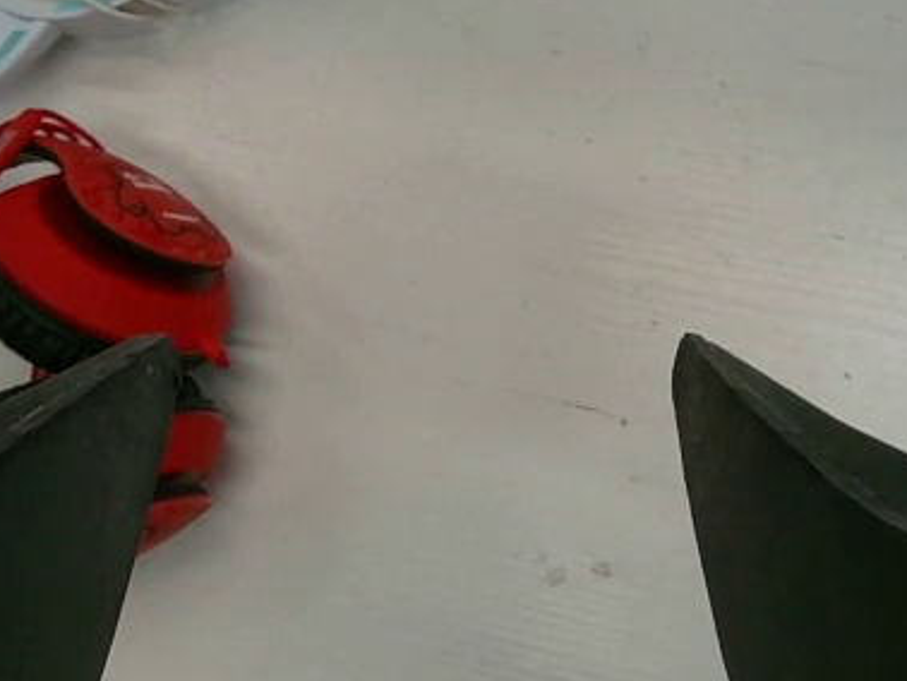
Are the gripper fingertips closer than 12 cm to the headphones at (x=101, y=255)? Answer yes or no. no
